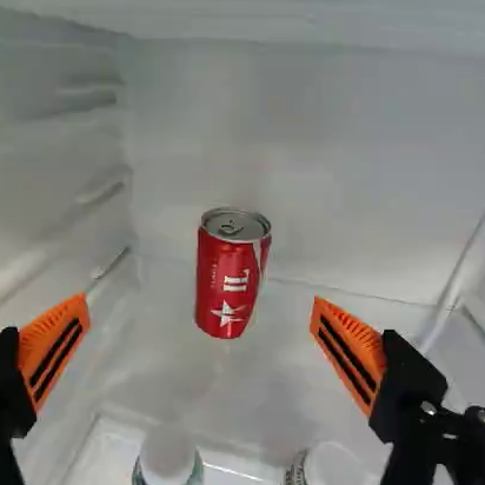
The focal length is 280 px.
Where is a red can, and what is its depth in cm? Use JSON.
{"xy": [232, 234], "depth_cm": 20.4}
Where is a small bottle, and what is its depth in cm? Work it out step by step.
Position in the image: (326, 478)
Edge pixels: (284, 476), (369, 476)
Size in the image = 369 − 284 = 85 px
Physical size ≈ 6.1 cm
Depth = focal length × physical size ÷ size in the image = 280 × 6.1 ÷ 85 = 20.1 cm
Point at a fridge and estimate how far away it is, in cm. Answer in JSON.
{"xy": [35, 113], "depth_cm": 18.5}
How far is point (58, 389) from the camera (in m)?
0.253
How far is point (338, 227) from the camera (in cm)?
29.9
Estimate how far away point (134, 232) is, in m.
0.355
